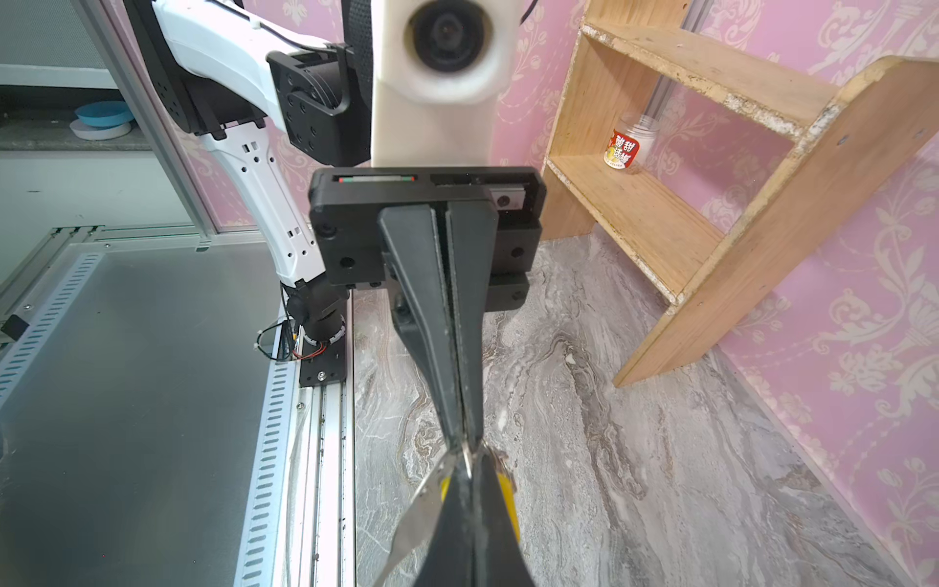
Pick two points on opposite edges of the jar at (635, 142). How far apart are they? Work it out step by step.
Actual size ≈ 8.0 cm
Edges: (612, 134), (651, 149)
Size in pixels = √((651 − 612)² + (149 − 134)²) = 42 px
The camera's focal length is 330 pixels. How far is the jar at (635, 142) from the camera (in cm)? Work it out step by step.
Depth = focal length × actual size / size in pixels = 330 × 8.0 / 42 = 62.9 cm
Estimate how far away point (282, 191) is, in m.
0.42
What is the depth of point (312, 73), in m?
0.22
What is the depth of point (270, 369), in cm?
54.1
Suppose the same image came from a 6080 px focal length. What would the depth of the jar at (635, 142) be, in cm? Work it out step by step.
Depth = focal length × actual size / size in pixels = 6080 × 8.0 / 42 = 1158.1 cm
